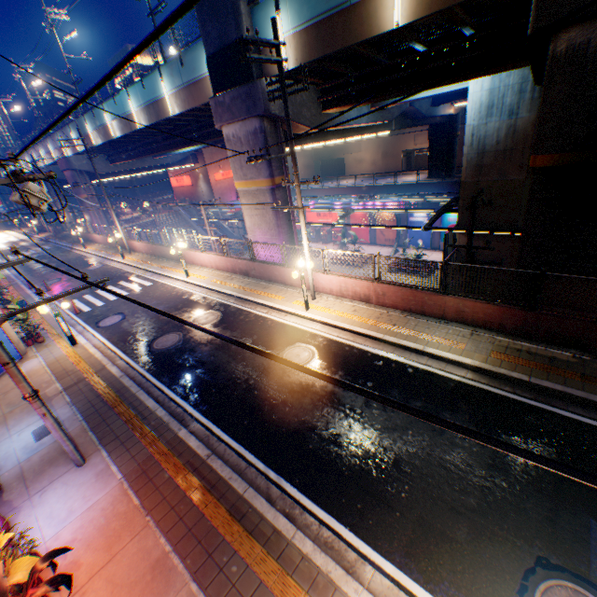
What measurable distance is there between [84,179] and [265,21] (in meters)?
32.9

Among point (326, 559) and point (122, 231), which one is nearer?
point (326, 559)

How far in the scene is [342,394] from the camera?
8688 millimetres

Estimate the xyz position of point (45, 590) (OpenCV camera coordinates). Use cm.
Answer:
(-361, 417, 426)

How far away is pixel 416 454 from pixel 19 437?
11.1 meters

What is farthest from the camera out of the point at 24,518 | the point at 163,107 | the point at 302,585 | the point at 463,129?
the point at 463,129

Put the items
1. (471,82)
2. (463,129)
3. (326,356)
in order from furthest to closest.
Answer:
1. (463,129)
2. (471,82)
3. (326,356)

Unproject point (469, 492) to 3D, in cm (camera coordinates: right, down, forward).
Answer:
(338, 384, 589)

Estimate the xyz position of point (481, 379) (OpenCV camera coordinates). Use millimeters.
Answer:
(5152, 2268, 8391)

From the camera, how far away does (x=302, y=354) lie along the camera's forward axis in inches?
417

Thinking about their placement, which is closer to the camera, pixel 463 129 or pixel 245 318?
pixel 245 318

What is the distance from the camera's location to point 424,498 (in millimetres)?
5926

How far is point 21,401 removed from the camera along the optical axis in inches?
405

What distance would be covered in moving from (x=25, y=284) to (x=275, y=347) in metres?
25.2

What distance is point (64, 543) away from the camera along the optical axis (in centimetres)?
598

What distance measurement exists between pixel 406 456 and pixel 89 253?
35.2 meters

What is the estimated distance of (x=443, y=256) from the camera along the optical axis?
70.2ft

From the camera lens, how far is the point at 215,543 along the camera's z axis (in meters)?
5.59

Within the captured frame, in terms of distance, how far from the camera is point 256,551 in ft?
17.6

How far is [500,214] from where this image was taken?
17672 millimetres

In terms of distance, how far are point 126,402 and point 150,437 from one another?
2090 mm

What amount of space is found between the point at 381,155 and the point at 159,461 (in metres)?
56.8

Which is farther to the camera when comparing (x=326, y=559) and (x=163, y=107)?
(x=163, y=107)
